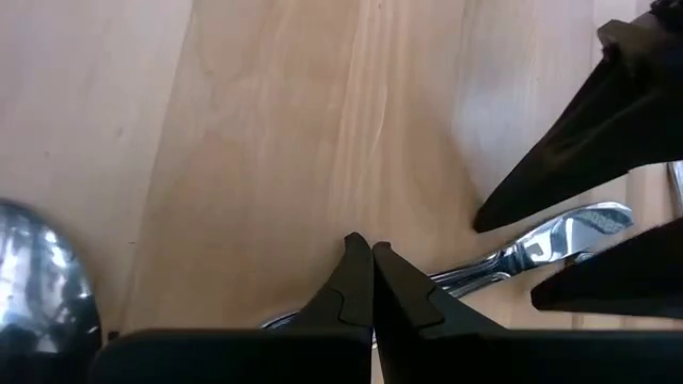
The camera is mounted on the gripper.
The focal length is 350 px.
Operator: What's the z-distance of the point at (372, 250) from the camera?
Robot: 10.0 cm
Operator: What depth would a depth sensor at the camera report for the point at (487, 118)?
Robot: 14.2 cm
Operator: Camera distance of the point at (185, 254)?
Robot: 9.5 cm
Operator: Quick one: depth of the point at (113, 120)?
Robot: 9.2 cm
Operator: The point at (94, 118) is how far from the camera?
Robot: 9.1 cm
